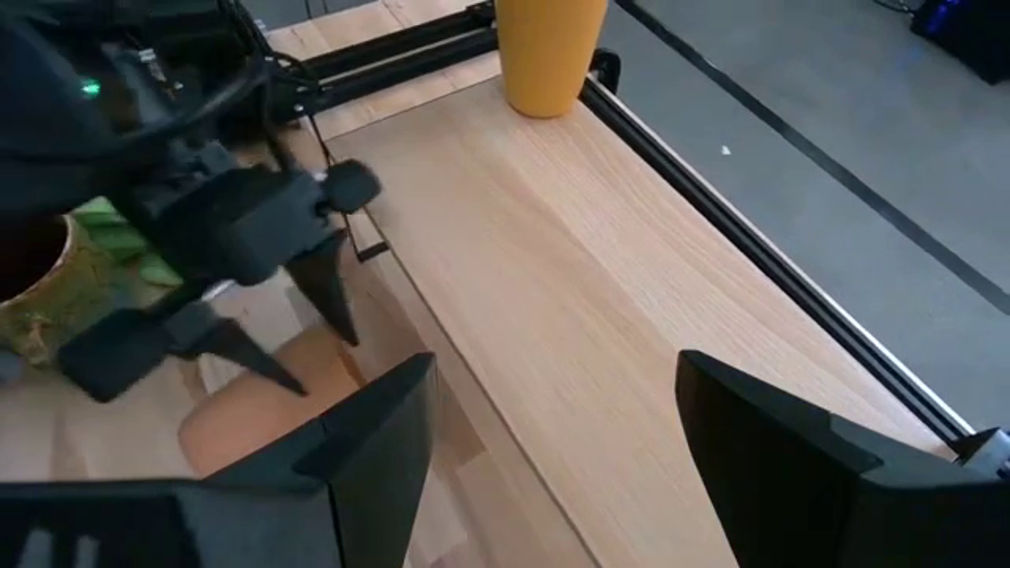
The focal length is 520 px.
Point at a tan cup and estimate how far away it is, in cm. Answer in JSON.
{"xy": [548, 29], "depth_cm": 36.1}
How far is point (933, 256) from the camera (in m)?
1.613
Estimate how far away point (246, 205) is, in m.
0.229
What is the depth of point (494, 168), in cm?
38.8
